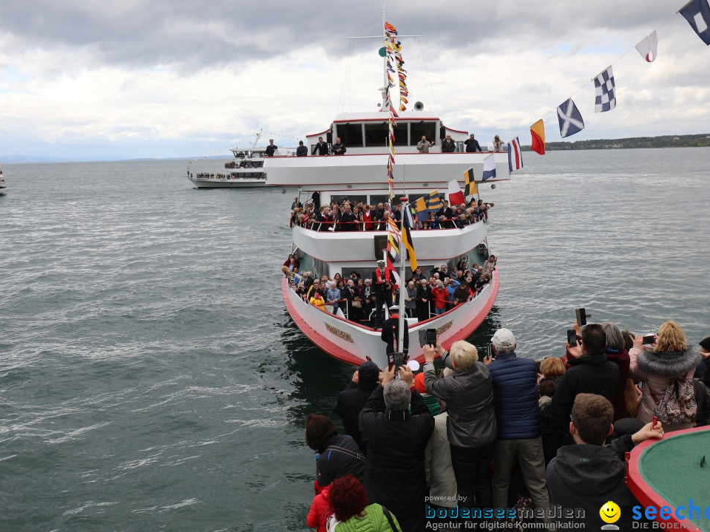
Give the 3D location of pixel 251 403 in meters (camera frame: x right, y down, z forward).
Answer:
(-2.56, 3.42, 14.45)

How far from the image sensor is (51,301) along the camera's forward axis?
83.2 ft

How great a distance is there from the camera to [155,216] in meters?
60.2

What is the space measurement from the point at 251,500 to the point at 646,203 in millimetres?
57590

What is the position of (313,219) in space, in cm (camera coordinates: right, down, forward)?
(-121, -134, 1679)

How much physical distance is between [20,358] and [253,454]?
33.7 feet

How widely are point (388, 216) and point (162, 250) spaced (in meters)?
29.2

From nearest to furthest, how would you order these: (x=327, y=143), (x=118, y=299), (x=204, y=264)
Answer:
1. (x=327, y=143)
2. (x=118, y=299)
3. (x=204, y=264)

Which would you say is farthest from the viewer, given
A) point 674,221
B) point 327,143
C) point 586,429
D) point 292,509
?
point 674,221

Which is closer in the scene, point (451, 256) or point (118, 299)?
point (451, 256)

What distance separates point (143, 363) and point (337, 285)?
6588 mm

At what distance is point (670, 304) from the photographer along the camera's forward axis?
74.0 feet

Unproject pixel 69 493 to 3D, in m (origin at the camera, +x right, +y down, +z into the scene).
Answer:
(-5.25, 4.18, 10.76)

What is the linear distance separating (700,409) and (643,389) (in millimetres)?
484

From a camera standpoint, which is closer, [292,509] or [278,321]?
[292,509]

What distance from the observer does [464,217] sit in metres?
16.4

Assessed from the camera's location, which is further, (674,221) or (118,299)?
(674,221)

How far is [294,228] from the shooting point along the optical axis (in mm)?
19193

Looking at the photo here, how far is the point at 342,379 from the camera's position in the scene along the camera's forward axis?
15.3 m

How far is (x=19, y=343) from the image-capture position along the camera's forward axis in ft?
64.0

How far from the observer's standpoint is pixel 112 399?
14909 mm

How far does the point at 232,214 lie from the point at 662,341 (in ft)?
191

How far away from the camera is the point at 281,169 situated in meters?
17.2
